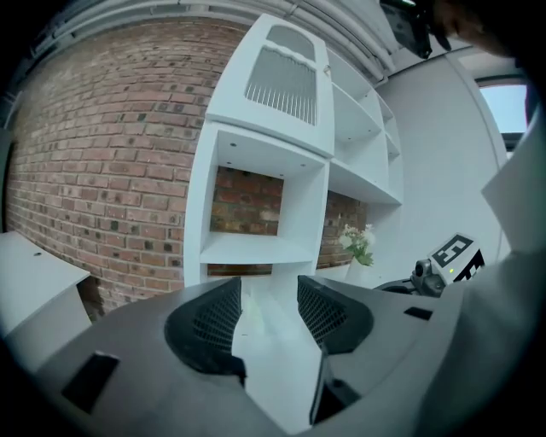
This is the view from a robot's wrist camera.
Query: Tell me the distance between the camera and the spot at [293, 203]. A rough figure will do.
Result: 432 mm or so.
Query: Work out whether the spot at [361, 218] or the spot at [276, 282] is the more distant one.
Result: The spot at [361, 218] is farther.
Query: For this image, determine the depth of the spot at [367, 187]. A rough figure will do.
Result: That's 455 mm.
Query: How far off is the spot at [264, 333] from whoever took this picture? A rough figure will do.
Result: Its depth is about 300 mm.
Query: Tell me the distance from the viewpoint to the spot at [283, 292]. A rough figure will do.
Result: Around 420 mm.
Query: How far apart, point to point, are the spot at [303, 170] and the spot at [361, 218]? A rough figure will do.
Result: About 825 mm, straight-line.
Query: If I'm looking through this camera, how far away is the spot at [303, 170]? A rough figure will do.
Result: Around 363 mm.
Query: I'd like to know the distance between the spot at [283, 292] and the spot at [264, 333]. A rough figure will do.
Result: Around 153 mm.
